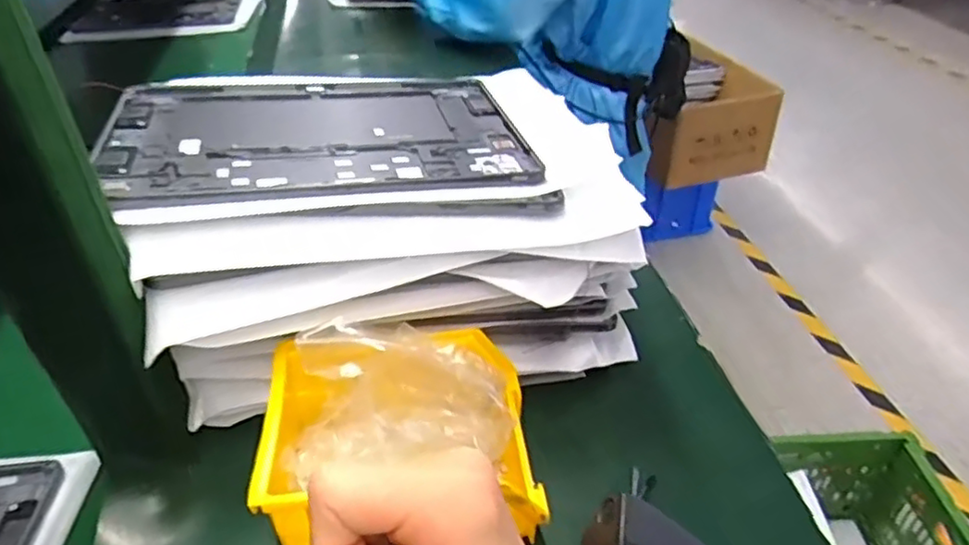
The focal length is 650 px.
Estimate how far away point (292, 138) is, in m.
0.423
